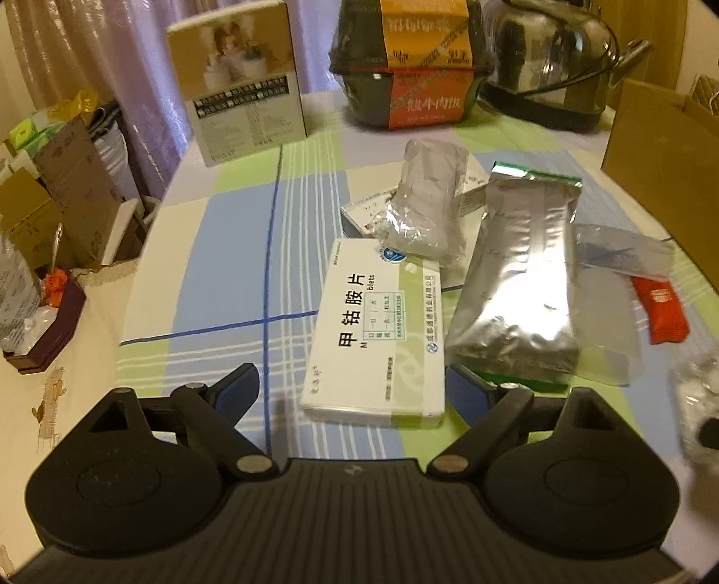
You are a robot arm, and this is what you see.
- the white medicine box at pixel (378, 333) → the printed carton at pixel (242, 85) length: 30.6 cm.
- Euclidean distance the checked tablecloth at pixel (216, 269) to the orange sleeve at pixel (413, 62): 28.6 cm.
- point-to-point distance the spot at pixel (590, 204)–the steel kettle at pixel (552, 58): 23.1 cm.
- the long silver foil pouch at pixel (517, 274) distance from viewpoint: 18.0 cm.
